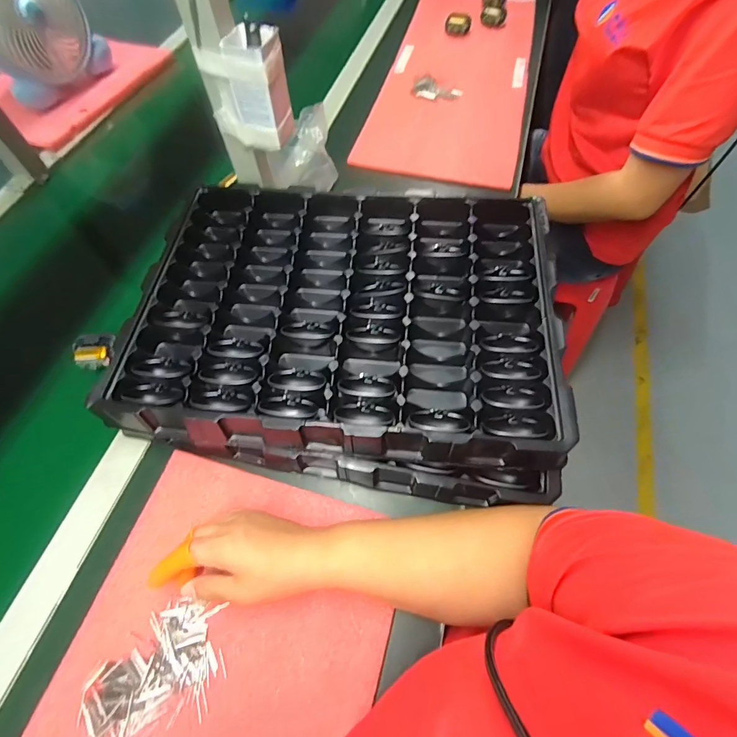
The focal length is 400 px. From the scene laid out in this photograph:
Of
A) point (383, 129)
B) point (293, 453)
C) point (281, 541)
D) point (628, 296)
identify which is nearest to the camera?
point (281, 541)

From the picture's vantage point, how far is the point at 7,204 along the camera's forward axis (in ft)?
2.18

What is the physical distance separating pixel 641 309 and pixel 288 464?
1.45 metres

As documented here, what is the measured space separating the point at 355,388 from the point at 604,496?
905mm

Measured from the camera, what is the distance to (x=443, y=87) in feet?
2.58

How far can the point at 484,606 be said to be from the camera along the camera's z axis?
1.055 ft

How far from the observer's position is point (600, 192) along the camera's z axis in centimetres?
63.9

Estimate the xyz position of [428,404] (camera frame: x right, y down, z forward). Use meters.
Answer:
(0.065, 0.039, 0.430)

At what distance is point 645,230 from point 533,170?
27.2cm

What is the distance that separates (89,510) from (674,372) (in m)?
1.81

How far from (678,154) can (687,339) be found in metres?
1.25

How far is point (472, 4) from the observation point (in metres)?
0.93

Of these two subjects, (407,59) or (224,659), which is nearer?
(224,659)

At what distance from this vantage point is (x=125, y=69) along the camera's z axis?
2.731ft

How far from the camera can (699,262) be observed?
4.731 ft

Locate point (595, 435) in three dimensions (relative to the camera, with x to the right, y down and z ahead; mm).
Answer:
(601, 176, 1057)

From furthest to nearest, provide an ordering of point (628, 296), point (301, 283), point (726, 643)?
point (628, 296) > point (301, 283) > point (726, 643)

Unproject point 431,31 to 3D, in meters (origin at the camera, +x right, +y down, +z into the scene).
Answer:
(0.138, -0.736, 0.875)

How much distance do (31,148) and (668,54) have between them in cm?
96.2

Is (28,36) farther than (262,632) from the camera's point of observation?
Yes

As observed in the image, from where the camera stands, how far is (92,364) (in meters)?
0.49

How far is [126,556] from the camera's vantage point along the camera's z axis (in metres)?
0.38
